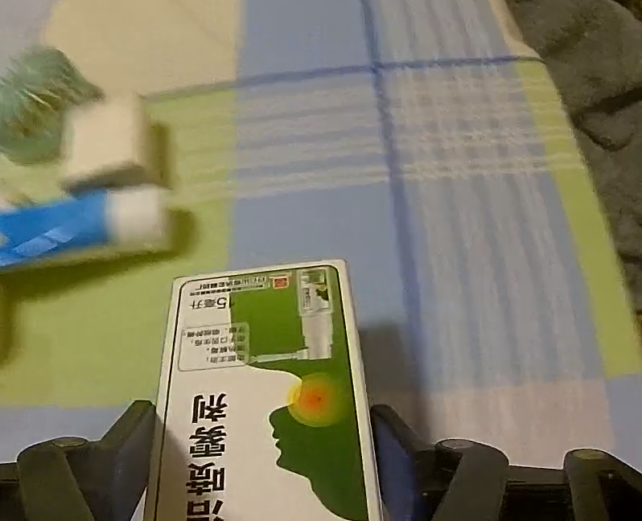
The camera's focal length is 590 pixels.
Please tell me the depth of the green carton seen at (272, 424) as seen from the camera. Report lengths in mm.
127

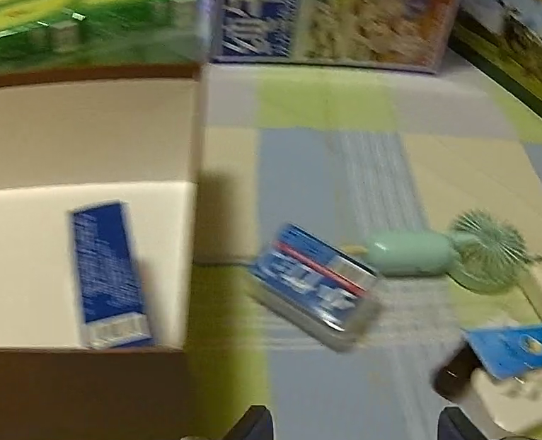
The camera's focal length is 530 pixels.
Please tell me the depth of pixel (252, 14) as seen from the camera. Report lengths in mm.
573

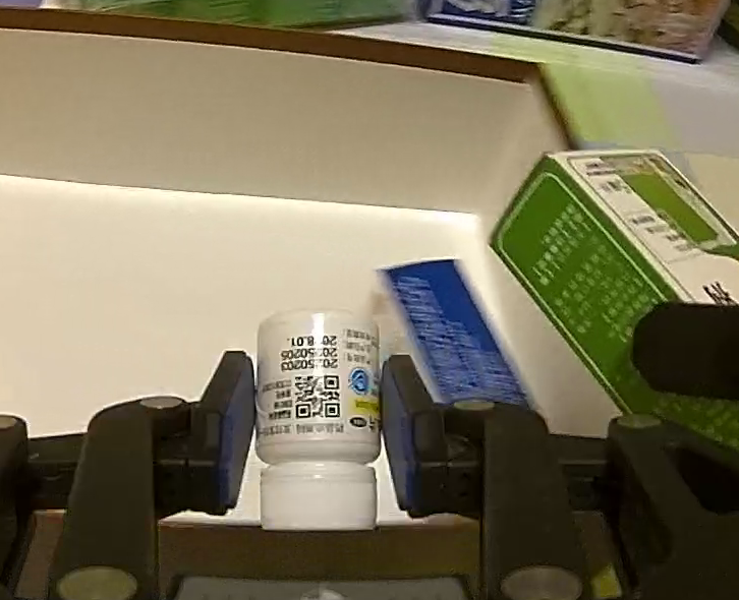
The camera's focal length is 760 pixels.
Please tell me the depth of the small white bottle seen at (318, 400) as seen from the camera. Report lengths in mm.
145

